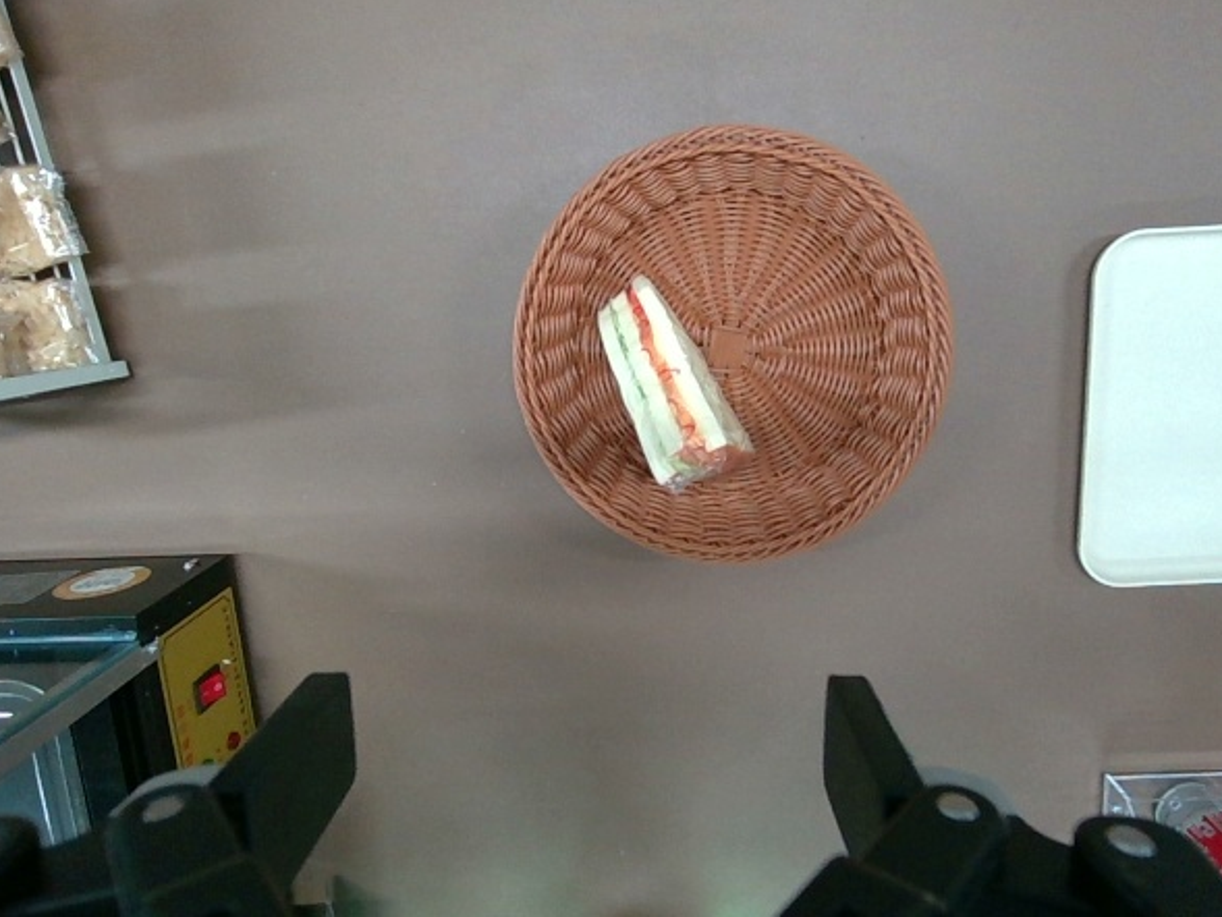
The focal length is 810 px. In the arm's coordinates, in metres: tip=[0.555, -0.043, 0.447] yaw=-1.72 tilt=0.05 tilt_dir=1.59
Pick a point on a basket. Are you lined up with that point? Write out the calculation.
Basket: pixel (795, 264)
Spot straight below the gripper: (660, 419)
Offset right in the picture ≈ 0.092 m
Offset up in the picture ≈ 0.096 m
Picture right, in the arm's axes = (cos(yaw), sin(yaw)) = (cos(-1.72), sin(-1.72)) = (-0.149, -0.989)
Picture up, in the arm's axes = (-sin(yaw), cos(yaw)) = (0.989, -0.149)
Move = offset right × picture right + offset up × picture up = 0.092 × (-0.149, -0.989) + 0.096 × (0.989, -0.149) = (0.081, -0.105) m
Target = tip + move = (0.555, -0.043) + (0.081, -0.105) = (0.636, -0.148) m
Length of the move = √(0.081² + (-0.105)²) = 0.133 m
Lined up (within 0.02 m)? 0.133 ≥ 0.02, so no
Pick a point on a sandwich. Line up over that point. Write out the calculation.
Sandwich: pixel (693, 438)
Spot straight below the gripper: (660, 419)
Offset right in the picture ≈ 0.021 m
Offset up in the picture ≈ -0.009 m
Picture right, in the arm's axes = (cos(yaw), sin(yaw)) = (cos(-1.72), sin(-1.72)) = (-0.149, -0.989)
Picture up, in the arm's axes = (-sin(yaw), cos(yaw)) = (0.989, -0.149)
Move = offset right × picture right + offset up × picture up = 0.021 × (-0.149, -0.989) + (-0.009) × (0.989, -0.149) = (-0.012, -0.019) m
Target = tip + move = (0.555, -0.043) + (-0.012, -0.019) = (0.543, -0.062) m
Length of the move = √((-0.012)² + (-0.019)²) = 0.022 m
Lined up before the move (within 0.02 m)? 0.022 ≥ 0.02, so no
